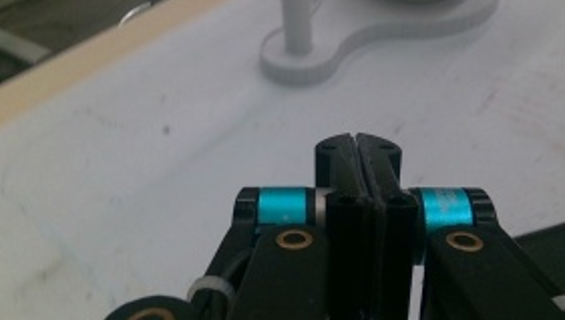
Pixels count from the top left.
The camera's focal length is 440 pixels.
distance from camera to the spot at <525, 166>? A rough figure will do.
around 10 inches

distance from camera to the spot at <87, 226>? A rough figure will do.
around 10 inches

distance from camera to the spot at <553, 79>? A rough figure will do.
around 12 inches

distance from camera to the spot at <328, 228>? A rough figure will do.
around 3 inches

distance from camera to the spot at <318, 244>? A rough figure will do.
around 3 inches

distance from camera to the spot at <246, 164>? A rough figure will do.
around 11 inches

